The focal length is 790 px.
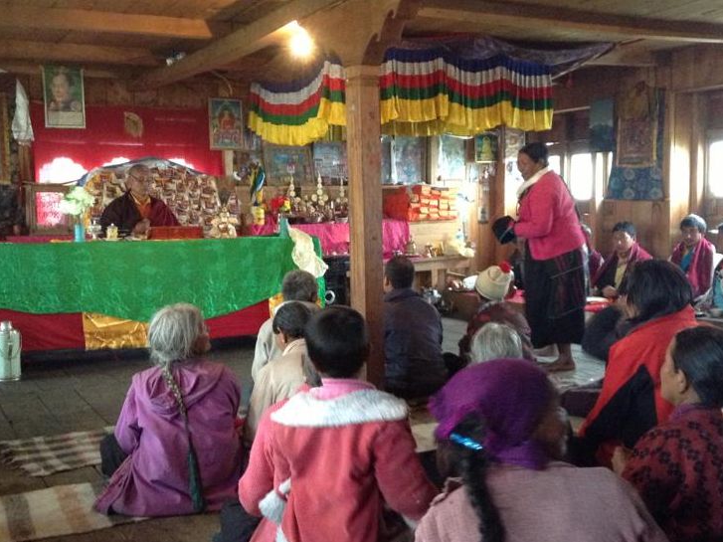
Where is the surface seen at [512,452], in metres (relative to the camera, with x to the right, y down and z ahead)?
(0.27, 0.33, 1.43)

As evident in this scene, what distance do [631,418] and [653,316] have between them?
0.38 metres

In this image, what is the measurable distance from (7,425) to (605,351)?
4.18m

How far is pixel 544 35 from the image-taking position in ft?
23.0

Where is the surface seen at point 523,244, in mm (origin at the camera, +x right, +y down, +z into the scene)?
(1149, -190, 5603)

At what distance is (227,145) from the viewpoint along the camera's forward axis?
8951mm

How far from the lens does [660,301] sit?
2.76 m

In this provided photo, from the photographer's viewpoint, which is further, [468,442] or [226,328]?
[226,328]

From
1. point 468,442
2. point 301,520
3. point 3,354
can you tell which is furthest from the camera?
point 3,354

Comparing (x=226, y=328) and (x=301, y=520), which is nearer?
(x=301, y=520)

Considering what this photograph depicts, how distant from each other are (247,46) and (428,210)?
3.79 meters

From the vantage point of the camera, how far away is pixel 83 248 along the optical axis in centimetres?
596

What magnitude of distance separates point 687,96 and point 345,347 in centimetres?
761

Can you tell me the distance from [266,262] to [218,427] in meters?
3.51

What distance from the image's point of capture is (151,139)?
8624 mm

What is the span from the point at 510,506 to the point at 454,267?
8.35 meters

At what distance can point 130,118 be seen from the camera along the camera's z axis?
28.1 feet

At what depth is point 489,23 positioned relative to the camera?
6128 millimetres

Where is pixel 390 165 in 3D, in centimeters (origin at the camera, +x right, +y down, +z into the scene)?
(35, -128, 959)

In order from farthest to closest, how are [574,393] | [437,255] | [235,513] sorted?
[437,255]
[574,393]
[235,513]

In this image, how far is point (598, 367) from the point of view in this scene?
5778mm

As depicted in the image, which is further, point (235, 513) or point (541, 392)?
point (235, 513)

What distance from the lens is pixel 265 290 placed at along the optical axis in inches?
260
